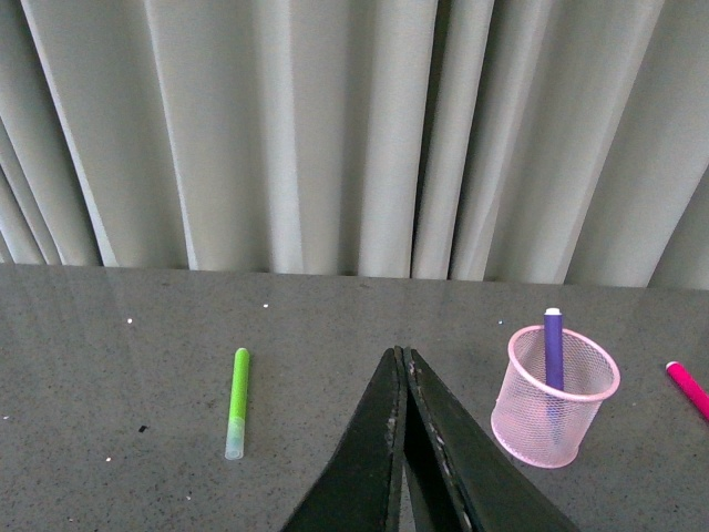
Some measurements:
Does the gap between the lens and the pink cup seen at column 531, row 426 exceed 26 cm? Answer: yep
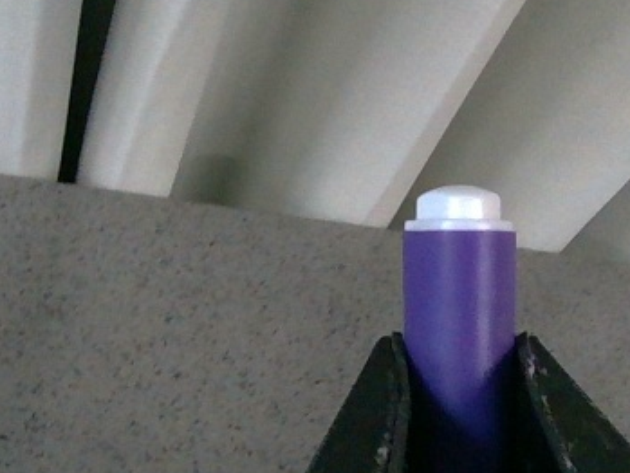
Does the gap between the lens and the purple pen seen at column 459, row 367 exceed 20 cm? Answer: nope
